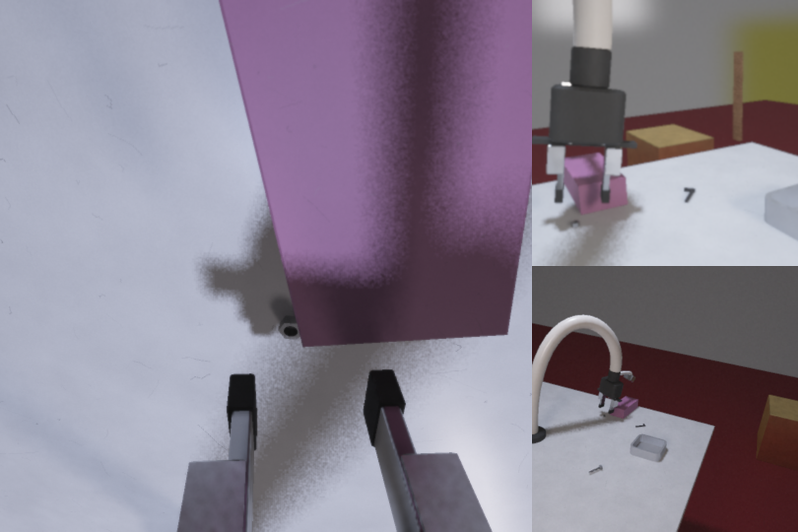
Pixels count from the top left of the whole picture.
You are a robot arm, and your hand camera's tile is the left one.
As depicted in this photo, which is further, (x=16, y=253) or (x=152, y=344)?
(x=152, y=344)

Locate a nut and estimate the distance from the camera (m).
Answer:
(288, 331), 0.175 m

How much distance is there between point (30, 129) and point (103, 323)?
3.69 inches

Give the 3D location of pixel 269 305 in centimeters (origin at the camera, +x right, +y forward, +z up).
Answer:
(0.2, 17.1, -1.7)

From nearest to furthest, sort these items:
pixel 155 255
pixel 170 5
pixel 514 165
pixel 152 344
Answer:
pixel 514 165 → pixel 170 5 → pixel 155 255 → pixel 152 344

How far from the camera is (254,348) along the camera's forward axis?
188mm

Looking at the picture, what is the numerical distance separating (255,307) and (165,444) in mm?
138

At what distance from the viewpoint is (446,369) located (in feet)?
0.582

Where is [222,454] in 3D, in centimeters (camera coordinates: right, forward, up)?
(-2.8, 24.7, -12.0)

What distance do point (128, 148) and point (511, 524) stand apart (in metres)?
0.317

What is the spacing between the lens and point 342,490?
0.252 meters

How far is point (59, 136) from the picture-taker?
141 mm

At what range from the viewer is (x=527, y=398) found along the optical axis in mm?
181

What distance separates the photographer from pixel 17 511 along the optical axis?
13.80 inches

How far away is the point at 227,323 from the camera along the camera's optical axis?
18.1cm

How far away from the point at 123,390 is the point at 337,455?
131mm

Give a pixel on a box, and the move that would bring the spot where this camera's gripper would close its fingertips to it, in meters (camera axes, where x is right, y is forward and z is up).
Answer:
(395, 156), offset (0.012, -0.061, 0.075)

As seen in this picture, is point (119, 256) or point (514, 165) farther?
point (119, 256)

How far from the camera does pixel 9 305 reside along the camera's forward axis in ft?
0.642
